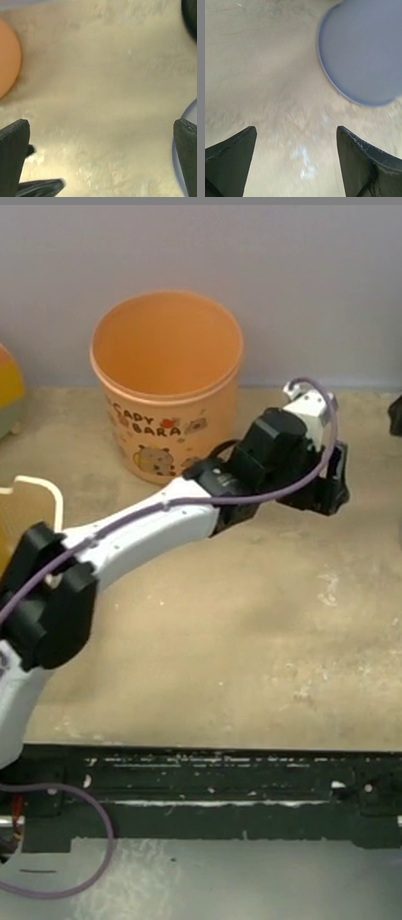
| depth reading for the surface at 187,17 | 17.0 inches |
| more remote of the surface at 82,63 and the surface at 6,22 | The surface at 6,22 |
| depth reading for the surface at 113,114 | 17.9 inches |
| the surface at 187,17–the surface at 113,114 distance | 8.7 inches |
